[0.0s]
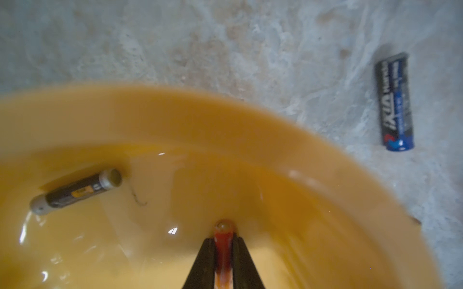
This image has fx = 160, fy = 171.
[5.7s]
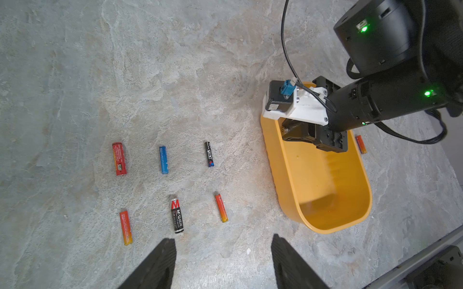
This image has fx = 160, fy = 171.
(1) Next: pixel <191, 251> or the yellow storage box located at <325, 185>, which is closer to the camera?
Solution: Pixel <191, 251>.
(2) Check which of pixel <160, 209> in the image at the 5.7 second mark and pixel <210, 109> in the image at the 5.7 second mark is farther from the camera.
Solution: Pixel <210, 109> in the image at the 5.7 second mark.
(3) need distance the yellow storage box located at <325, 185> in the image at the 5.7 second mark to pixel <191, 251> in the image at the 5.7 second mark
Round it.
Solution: ~11 inches.
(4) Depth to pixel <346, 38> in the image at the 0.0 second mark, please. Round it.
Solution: ~3 inches.
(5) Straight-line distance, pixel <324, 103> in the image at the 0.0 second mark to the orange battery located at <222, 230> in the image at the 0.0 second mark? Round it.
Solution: ~3 inches.
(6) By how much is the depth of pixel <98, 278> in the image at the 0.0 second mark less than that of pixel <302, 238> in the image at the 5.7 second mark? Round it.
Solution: 8 inches.
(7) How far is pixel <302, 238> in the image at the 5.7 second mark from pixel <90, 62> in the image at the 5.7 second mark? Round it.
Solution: ~18 inches.
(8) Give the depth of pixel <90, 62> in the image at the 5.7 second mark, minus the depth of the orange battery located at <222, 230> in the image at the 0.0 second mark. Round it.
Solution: 7 inches.
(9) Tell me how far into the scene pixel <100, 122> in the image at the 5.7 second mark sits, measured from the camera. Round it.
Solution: ~10 inches.
